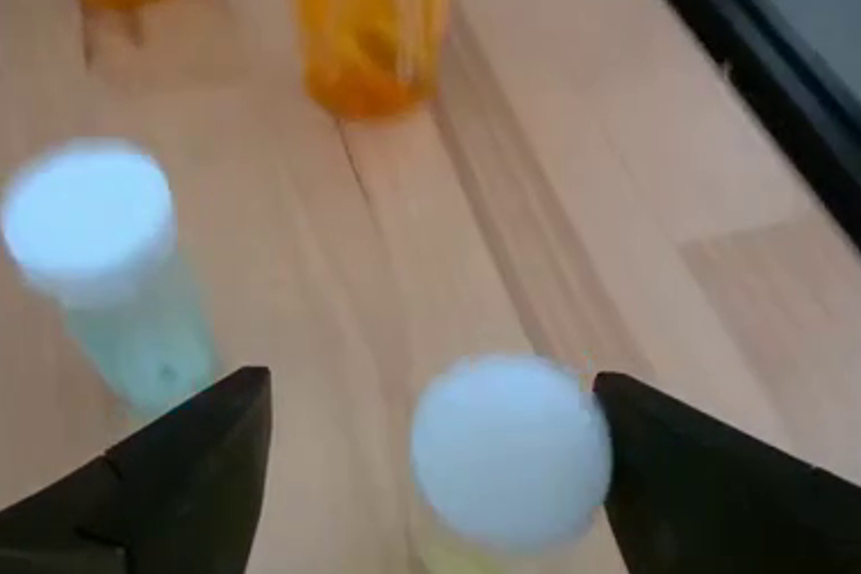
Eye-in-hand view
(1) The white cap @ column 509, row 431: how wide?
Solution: Somewhere near 2.5 cm.
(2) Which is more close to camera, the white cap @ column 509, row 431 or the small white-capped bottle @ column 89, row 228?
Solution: The white cap is closer to the camera.
